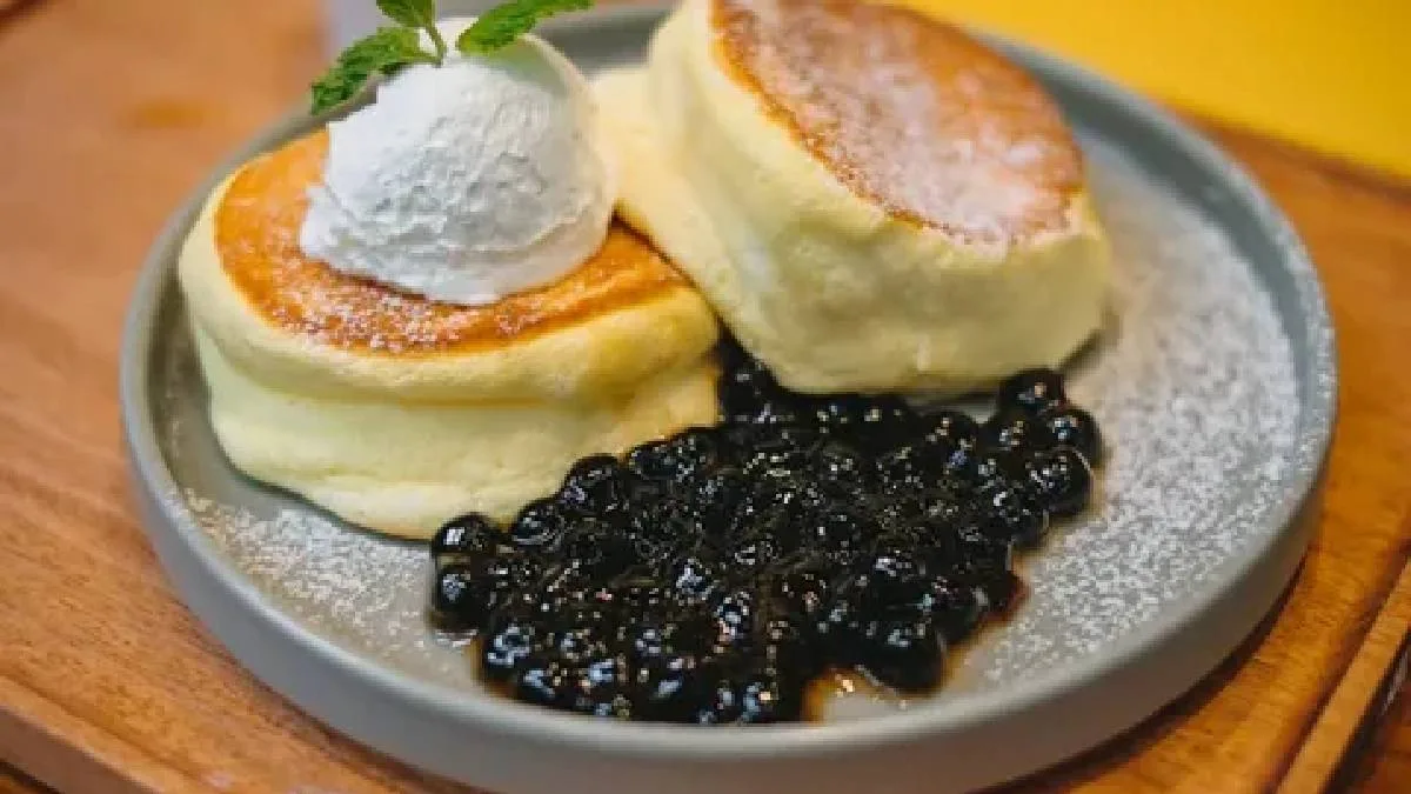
> Is the scoop of vanilla ice cream seen at [466, 178]'s width bigger than 0.039 m?
Yes.
> The fluffy japanese souffle pancake seen at [426, 365] width? Use metres. Number only.
0.099
> How far apart are the scoop of vanilla ice cream seen at [466, 178] and the fluffy japanese souffle pancake seen at [426, 365] in real space, point to point? Use metres. Number only.
0.038
> depth of the scoop of vanilla ice cream seen at [466, 178]
Use metres. Number only.
0.470
